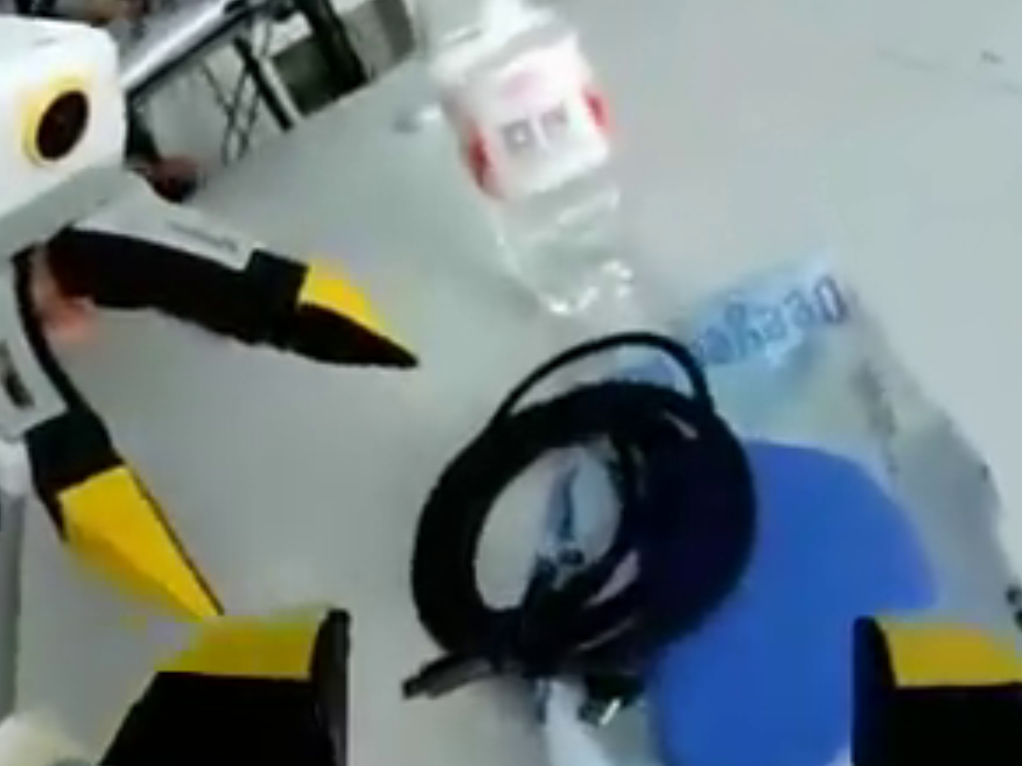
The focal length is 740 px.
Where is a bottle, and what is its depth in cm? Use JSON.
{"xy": [512, 78], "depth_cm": 23.8}
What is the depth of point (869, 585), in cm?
16.5
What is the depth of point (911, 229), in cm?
28.0
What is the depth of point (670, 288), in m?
0.30
